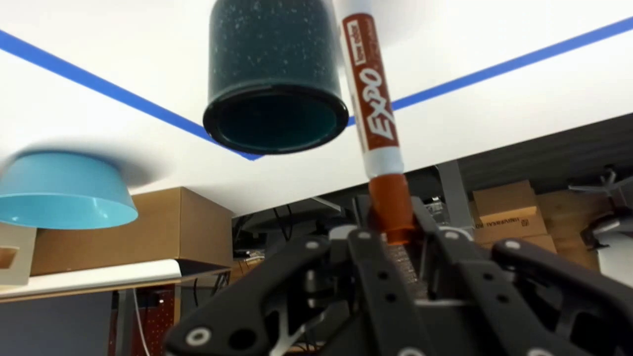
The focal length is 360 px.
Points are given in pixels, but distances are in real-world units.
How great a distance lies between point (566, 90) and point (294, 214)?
1168 mm

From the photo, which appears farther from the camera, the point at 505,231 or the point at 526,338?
the point at 505,231

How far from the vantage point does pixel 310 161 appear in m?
0.570

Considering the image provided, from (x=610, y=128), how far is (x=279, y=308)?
3.083 m

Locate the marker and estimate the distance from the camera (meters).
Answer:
(370, 89), 0.160 meters

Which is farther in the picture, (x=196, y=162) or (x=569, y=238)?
(x=569, y=238)

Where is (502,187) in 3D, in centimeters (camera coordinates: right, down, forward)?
(171.6, 7.2, 339.7)

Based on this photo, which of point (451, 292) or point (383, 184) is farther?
point (383, 184)

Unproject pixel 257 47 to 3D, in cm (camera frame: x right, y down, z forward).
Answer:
(-3.9, -8.4, 23.1)

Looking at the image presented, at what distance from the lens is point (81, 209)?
1.817 ft

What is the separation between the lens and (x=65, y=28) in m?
0.281

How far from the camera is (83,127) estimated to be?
41.7 centimetres

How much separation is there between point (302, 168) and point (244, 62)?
0.371 m

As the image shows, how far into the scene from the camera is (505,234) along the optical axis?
350.0 cm

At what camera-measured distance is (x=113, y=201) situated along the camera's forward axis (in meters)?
0.464

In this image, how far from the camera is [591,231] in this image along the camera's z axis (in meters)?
3.210

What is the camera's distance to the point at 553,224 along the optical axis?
3.488 metres

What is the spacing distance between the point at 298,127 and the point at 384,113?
0.153 m
